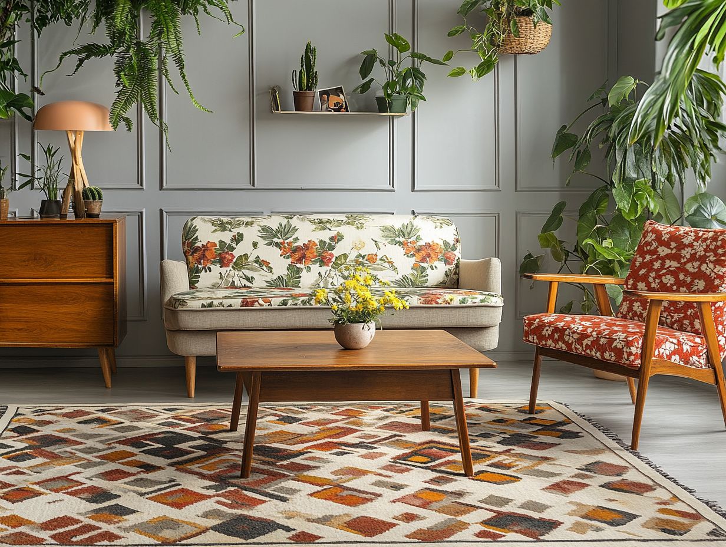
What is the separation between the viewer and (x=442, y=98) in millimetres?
4508

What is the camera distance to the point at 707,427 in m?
3.11

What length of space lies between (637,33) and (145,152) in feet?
9.35

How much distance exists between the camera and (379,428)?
3014 mm

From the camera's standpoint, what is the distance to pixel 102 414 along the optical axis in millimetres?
3213

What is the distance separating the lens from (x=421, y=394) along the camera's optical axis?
2426 mm

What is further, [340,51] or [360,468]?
[340,51]

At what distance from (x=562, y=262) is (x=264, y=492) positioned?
281 cm

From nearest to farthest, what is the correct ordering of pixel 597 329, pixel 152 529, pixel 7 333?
pixel 152 529 < pixel 597 329 < pixel 7 333

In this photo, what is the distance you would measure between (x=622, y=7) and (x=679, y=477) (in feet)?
10.00

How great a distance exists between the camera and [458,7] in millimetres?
4465

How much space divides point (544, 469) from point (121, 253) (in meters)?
2.43

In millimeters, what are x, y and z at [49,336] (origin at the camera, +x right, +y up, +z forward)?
(-1525, -308, 3773)

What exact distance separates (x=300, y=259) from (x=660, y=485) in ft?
7.43

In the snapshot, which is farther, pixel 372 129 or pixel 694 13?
pixel 372 129

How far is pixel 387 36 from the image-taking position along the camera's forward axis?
423cm

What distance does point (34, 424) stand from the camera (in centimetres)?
304

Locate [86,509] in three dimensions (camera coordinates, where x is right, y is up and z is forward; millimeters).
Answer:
(-770, -657, 2158)

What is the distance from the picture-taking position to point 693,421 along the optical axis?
126 inches

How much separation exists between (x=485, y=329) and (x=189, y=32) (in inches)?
92.2

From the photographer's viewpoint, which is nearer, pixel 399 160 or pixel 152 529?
pixel 152 529

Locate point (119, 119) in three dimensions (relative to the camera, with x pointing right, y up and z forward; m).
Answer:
(-1.14, 0.73, 3.65)

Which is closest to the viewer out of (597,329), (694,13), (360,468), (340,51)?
(694,13)
